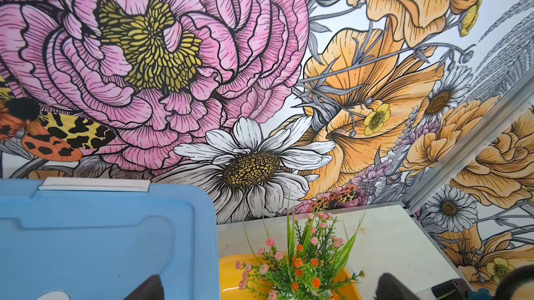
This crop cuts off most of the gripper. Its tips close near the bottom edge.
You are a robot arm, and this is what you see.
<question>Does reaching the potted gypsophila mean moving the hand left or right?</question>
<answer>right</answer>
<question>how far forward must the claw go to be level with the potted gypsophila</question>
<answer>0.134 meters</answer>
